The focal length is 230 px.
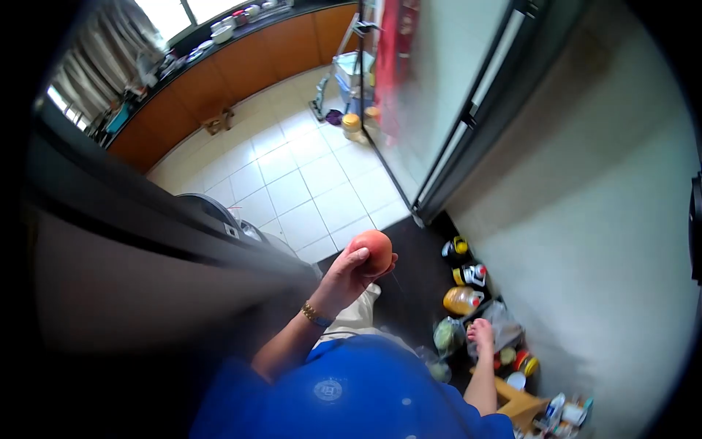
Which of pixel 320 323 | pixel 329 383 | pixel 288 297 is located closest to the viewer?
pixel 329 383

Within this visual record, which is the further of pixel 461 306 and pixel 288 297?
pixel 461 306

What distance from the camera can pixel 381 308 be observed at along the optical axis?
1531mm

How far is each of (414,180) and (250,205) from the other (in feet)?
4.226

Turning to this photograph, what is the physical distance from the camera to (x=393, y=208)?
5.239ft

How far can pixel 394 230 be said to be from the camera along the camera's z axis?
5.318 ft

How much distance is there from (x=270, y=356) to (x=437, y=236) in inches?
55.97

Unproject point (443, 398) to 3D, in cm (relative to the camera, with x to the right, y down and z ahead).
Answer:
(11.0, 23.3, 22.5)

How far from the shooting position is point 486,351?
51.8 cm

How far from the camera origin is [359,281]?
407mm

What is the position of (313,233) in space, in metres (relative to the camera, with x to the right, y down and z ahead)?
(-0.352, 0.042, 1.567)

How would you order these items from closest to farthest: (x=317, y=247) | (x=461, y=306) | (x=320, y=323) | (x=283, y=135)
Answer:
1. (x=320, y=323)
2. (x=461, y=306)
3. (x=317, y=247)
4. (x=283, y=135)

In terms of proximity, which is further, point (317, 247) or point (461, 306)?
point (317, 247)

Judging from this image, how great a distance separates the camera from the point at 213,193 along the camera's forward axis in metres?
1.647

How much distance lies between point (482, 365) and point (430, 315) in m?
0.983

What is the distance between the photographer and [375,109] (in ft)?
4.872

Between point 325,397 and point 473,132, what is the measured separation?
836mm

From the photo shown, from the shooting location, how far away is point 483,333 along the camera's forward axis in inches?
23.09

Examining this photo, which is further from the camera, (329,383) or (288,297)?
(288,297)

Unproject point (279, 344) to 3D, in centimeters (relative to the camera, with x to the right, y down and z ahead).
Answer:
(-15.3, 21.4, 35.1)

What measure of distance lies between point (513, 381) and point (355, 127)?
7.297 ft

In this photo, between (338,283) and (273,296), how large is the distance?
0.686 m

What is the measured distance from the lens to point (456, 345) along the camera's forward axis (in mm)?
1221
